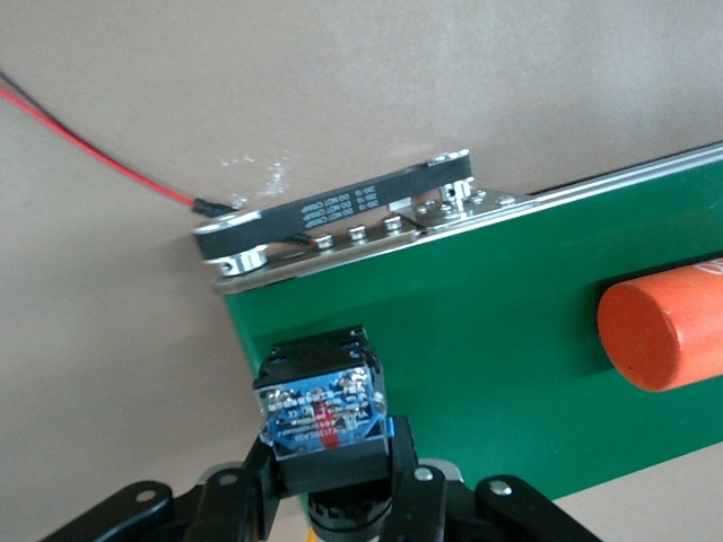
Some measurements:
How much farther the spot at (624, 215) is than the button near (322, 407) from the camera: 6.0 centimeters.
The z-distance from the camera to the spot at (310, 254) is 17.2 centimeters.
The depth of the spot at (109, 255) is 22.0 centimeters.
